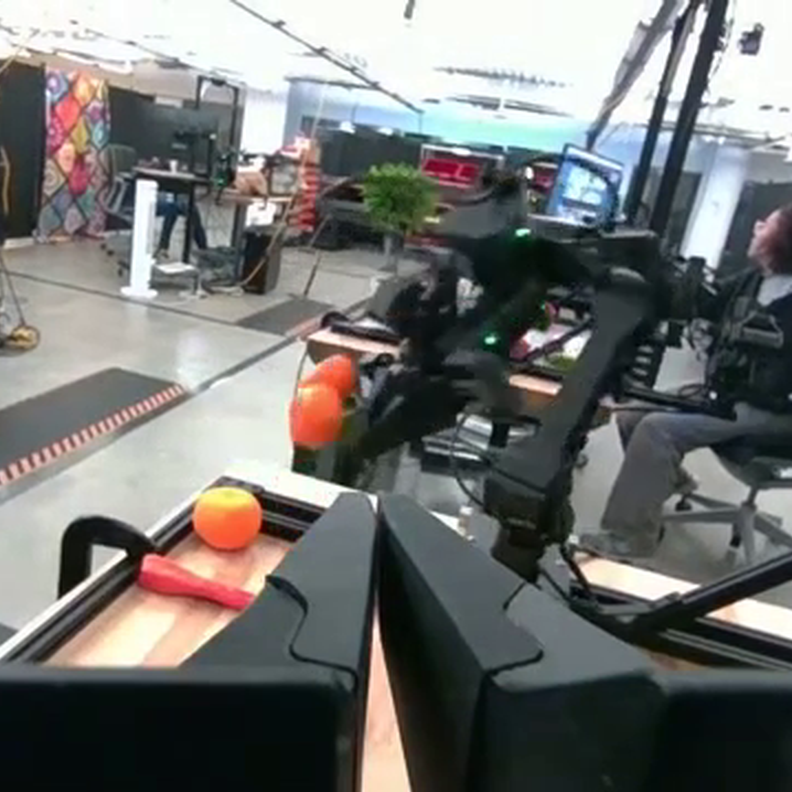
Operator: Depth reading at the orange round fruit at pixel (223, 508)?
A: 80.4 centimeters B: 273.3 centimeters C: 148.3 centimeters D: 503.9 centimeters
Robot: A
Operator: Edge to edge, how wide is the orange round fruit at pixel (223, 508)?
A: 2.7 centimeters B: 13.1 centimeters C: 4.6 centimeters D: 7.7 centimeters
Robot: D
